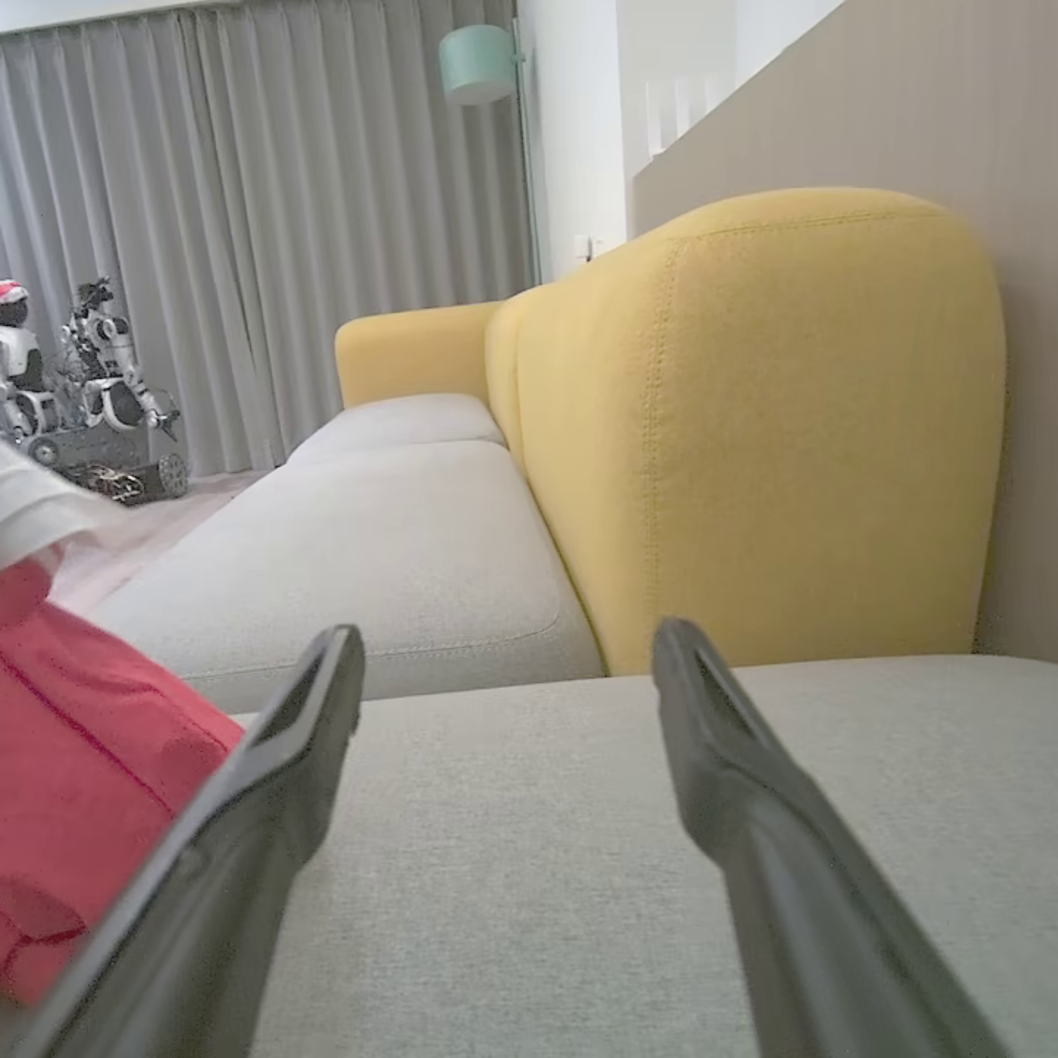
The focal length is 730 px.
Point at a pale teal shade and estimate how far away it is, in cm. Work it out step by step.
Pixel: (479, 60)
Edge pixels: (438, 70), (518, 59)
Apparent size = √((518 - 438)² + (70 - 59)²) = 81 px
Actual size ≈ 31.7 cm
Distance from the camera = focal length × actual size / apparent size = 730 × 31.7 / 81 = 285.7 cm
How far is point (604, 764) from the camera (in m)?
0.373
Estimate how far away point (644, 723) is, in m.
0.414
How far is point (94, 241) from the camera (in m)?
3.408
